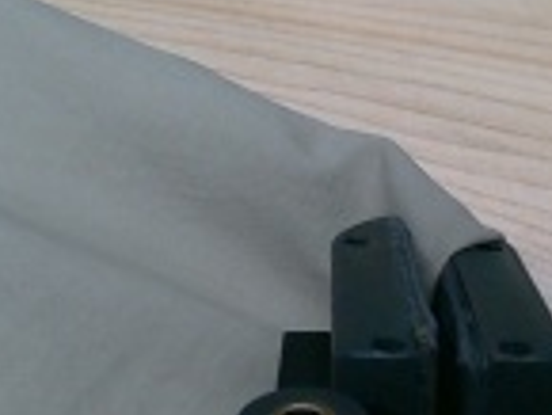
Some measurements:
depth from camera for the spot at [161, 287]
I need it in cm. Return JSON. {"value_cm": 15.1}
What distance is the spot at [344, 5] from the camera at? I need it in cm. Return JSON. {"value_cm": 19.9}
From where this photo was taken, how far away is the spot at [62, 325]? I need it in cm. Return JSON. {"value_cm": 15.0}
Check: the spot at [127, 409] nearer than 9.1 centimetres to camera? Return JSON. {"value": false}
In this picture, how far from the camera is the spot at [546, 241]? I need it in cm. Return JSON. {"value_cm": 15.0}
Tell me by how much the spot at [188, 352] is farther from the camera than the spot at [386, 237]. I need it in cm. Return JSON. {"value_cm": 3.9}
How much distance lies between the spot at [546, 241] and the spot at [127, 409], point to point? I need it in cm. Return JSON. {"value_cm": 8.0}
